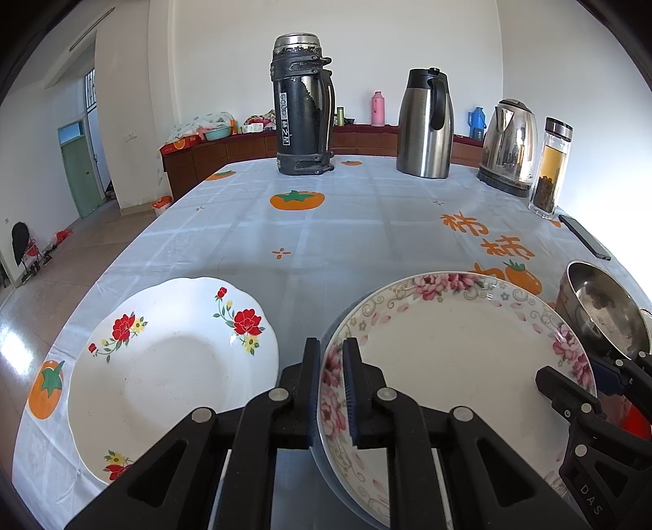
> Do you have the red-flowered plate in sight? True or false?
True.
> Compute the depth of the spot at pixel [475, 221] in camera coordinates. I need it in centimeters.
32.5 cm.
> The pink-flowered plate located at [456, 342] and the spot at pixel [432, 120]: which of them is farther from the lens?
The spot at pixel [432, 120].
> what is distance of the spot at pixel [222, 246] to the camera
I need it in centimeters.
28.4 cm.
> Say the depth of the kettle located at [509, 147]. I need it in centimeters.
42.4 cm.
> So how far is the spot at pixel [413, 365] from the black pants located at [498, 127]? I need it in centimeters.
Not visible.
